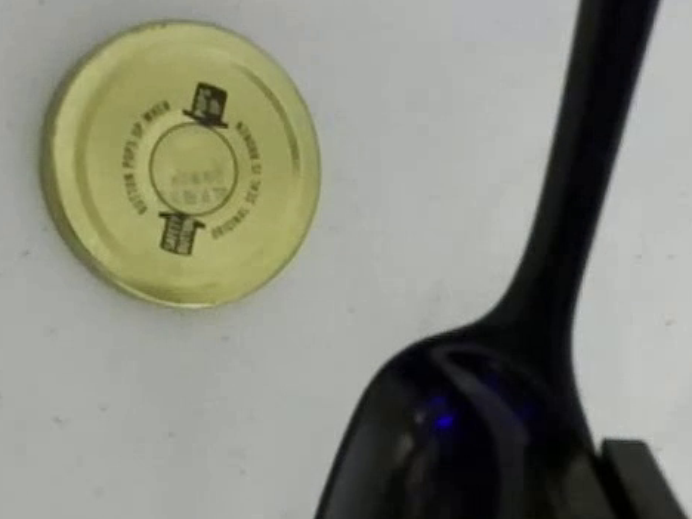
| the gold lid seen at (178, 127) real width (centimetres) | 6 |
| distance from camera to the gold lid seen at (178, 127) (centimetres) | 25 |
